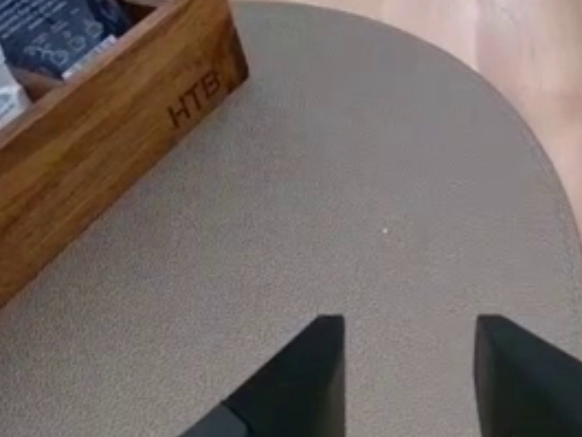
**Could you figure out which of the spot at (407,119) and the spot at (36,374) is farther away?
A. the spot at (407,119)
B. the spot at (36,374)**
A

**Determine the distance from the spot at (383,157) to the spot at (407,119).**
0.023 metres

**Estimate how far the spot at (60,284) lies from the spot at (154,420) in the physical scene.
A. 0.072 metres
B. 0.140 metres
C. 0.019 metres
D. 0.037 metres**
A

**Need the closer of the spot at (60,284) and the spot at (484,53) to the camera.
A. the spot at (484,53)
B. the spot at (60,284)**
B

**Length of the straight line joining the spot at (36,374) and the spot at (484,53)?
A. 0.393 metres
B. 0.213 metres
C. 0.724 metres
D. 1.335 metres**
B

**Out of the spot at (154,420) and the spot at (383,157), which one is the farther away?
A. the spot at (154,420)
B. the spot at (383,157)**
B

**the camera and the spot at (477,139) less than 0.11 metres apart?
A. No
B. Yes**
A

